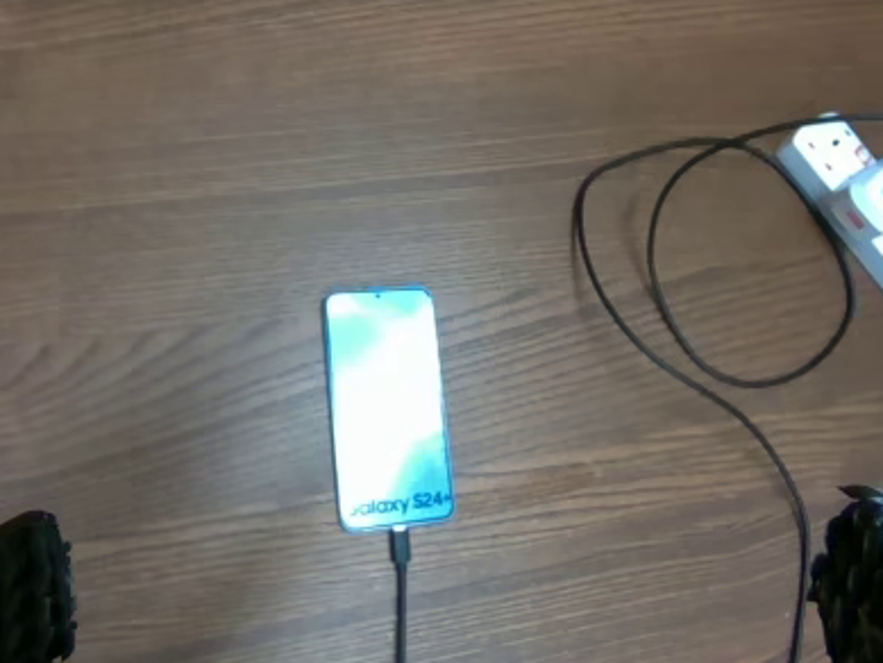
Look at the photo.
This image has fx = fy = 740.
Question: Camera view: the phone left or right of the gripper? Reply in plain English.
Answer: Left.

Question: How far away along the pointing direction is the phone from the gripper fingertips, in cm? Reply in plain English.
Answer: That'd be 36.0 centimeters.

